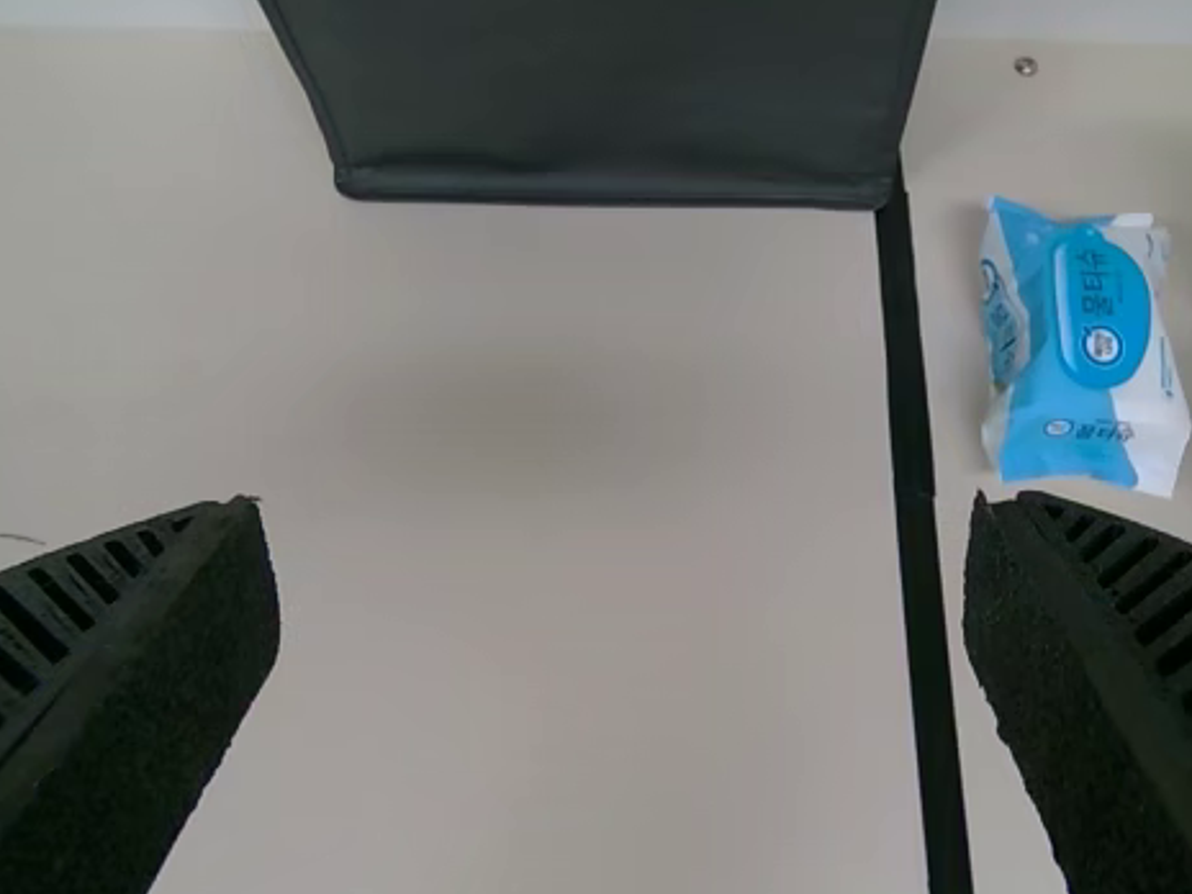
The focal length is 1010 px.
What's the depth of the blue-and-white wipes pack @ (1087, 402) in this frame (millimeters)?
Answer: 440 millimeters
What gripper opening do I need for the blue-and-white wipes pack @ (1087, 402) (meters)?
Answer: 0.080 meters
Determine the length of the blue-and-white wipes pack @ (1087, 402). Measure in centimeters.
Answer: 12.3 centimeters
